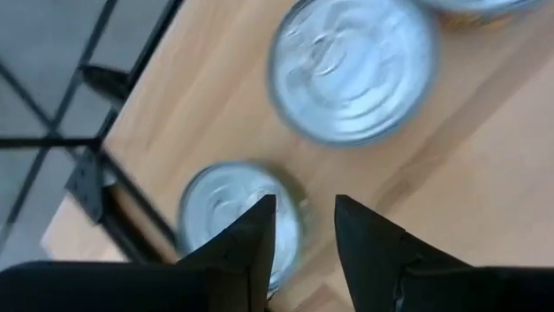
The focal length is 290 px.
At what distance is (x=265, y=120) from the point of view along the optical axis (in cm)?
19.5

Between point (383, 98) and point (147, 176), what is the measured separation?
19.6cm

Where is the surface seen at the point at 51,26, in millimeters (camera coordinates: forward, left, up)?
(1558, 1221, 704)

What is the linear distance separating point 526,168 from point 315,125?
144 millimetres

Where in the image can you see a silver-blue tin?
[231,216]

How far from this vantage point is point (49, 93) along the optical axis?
1.614m

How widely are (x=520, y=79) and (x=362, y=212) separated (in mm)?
171

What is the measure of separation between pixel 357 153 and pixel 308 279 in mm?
127

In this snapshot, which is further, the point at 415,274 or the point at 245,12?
the point at 245,12

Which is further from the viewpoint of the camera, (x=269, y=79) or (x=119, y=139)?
(x=119, y=139)

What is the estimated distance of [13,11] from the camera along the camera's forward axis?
5.466ft

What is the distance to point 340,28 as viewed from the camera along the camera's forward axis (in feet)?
0.474

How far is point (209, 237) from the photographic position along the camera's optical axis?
18.5 centimetres

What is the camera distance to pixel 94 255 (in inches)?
13.30

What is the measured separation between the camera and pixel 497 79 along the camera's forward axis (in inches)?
7.17

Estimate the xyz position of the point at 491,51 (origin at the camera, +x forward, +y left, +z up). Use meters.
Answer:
(0.182, -0.139, 0.068)

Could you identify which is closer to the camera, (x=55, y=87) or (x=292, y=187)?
(x=292, y=187)

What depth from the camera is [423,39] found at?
5.15 inches
